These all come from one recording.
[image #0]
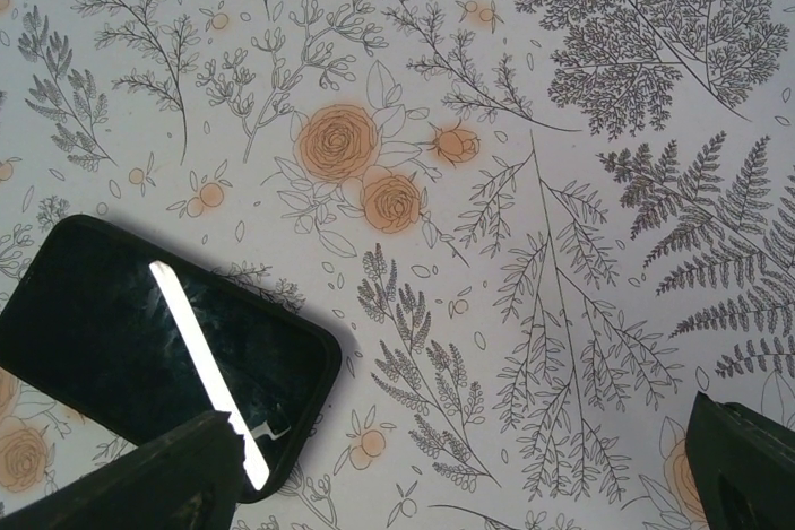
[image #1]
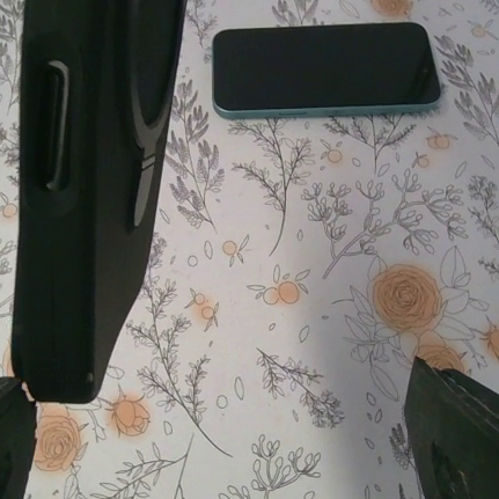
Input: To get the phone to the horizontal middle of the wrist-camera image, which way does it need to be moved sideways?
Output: left
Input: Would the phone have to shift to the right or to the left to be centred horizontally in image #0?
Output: right
